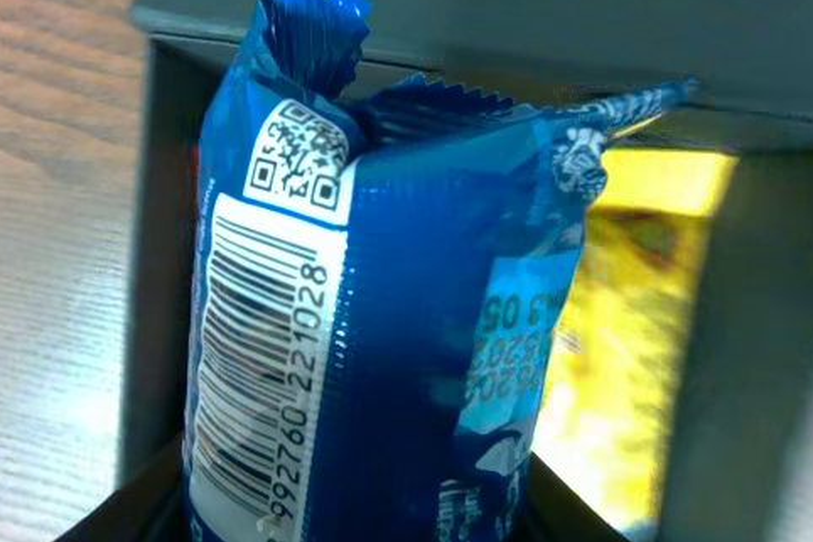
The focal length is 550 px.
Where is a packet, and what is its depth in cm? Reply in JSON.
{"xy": [395, 201], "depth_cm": 5.4}
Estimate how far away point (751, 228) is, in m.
0.178
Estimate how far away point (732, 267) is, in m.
0.183
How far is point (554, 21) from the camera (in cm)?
14.0
